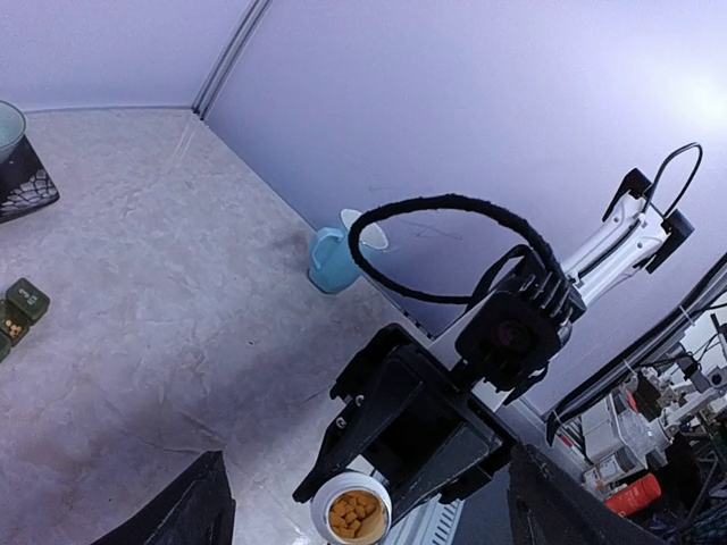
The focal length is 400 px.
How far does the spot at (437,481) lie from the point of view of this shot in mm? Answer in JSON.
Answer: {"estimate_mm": 151}
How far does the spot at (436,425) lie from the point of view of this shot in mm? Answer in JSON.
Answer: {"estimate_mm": 185}
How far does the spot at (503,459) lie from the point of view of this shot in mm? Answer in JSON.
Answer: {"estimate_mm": 185}
